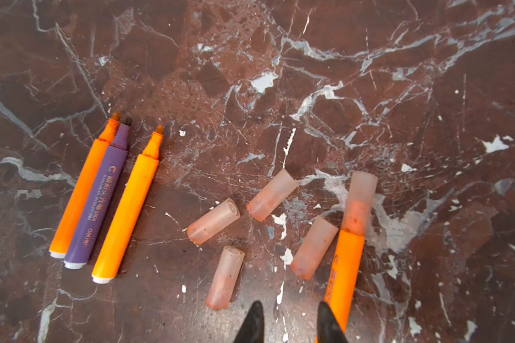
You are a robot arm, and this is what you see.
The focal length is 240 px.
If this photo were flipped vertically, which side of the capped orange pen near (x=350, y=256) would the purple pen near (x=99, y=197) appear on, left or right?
left
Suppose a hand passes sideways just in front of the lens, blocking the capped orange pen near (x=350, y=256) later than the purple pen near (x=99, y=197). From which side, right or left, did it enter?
left
